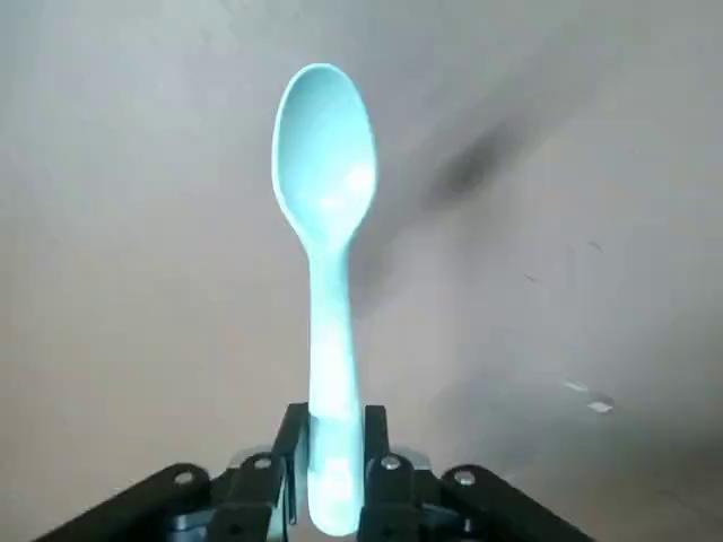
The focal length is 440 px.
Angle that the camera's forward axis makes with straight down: 24°
